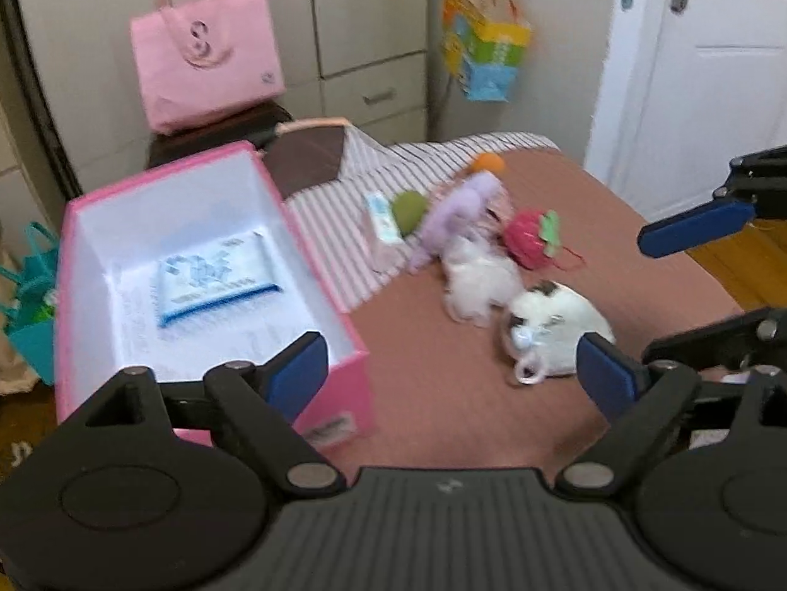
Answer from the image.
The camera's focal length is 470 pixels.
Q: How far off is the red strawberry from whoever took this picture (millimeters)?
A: 467 mm
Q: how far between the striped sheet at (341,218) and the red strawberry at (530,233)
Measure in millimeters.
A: 213 mm
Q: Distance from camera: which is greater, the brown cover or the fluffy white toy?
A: The fluffy white toy
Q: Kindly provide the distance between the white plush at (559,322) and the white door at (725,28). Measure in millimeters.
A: 973 mm
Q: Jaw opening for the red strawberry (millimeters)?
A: 60 mm
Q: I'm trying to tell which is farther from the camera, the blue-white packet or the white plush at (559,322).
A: The blue-white packet
